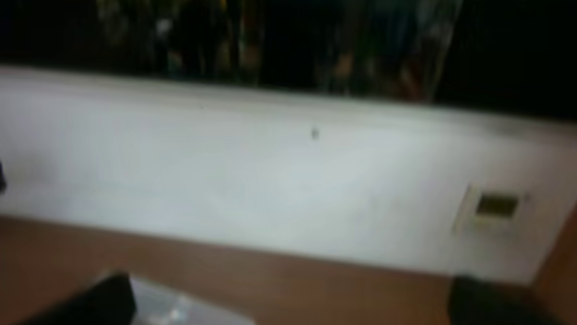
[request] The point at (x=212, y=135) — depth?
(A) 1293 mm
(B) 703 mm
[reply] (B)
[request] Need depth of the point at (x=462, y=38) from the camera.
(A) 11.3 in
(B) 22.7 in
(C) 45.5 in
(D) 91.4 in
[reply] (B)
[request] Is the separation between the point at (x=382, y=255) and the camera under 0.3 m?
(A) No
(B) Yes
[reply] (A)
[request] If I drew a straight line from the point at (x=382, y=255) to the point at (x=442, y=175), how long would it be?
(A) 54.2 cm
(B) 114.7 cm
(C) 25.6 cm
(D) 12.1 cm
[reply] (C)
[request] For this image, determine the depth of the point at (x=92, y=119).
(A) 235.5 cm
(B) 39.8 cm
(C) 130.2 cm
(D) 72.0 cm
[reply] (D)
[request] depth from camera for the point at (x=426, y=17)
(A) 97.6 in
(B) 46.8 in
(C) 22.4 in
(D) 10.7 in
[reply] (C)
